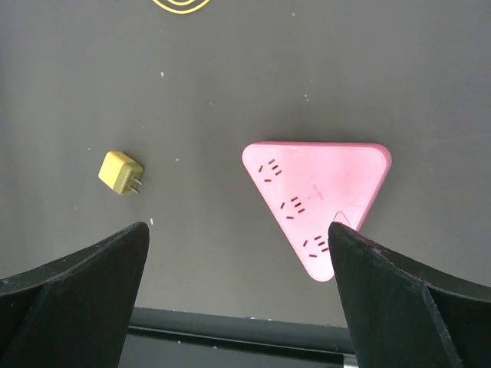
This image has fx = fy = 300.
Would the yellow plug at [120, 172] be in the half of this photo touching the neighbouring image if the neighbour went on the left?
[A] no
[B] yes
[B]
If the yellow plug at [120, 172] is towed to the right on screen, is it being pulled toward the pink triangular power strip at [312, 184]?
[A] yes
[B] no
[A]
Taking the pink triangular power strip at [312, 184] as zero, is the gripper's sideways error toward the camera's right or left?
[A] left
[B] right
[A]
